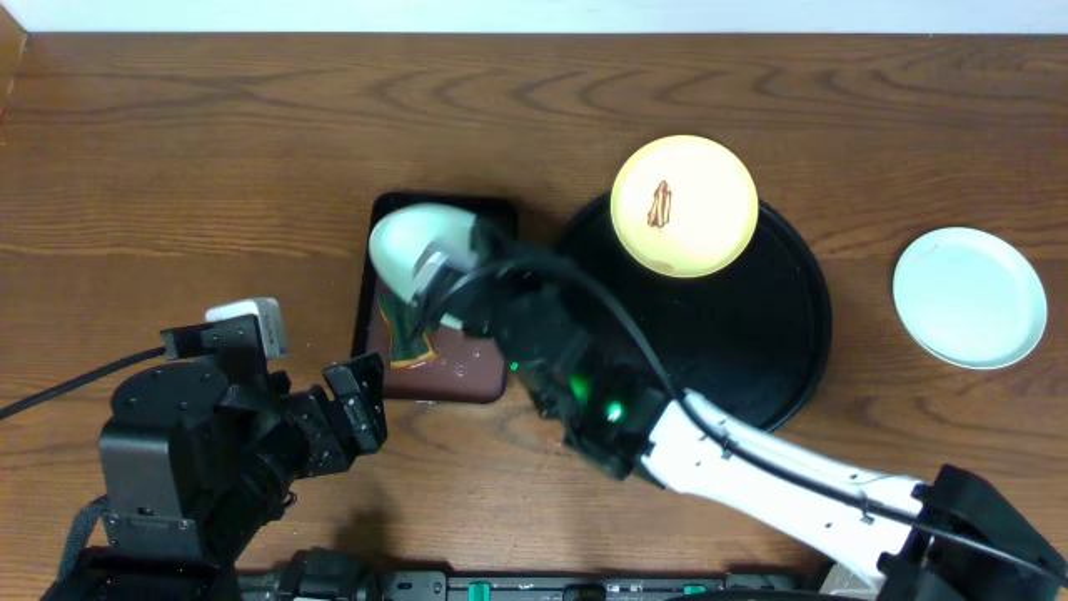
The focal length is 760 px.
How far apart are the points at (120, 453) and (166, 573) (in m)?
0.067
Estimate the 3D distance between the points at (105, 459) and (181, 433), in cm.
3.6
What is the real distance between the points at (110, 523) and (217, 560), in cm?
5.7
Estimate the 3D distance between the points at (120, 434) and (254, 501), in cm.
10.6
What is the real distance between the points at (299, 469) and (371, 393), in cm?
8.2
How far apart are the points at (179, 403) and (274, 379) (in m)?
0.209
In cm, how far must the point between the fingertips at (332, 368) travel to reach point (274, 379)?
4.6
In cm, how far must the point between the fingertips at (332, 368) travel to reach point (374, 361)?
4.9
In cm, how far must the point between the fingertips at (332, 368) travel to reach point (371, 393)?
5.6
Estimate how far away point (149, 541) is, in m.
0.398
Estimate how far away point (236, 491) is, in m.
0.447
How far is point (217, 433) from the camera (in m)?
0.404
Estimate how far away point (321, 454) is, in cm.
51.5
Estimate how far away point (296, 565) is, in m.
0.700
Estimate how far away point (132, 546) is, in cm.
40.1
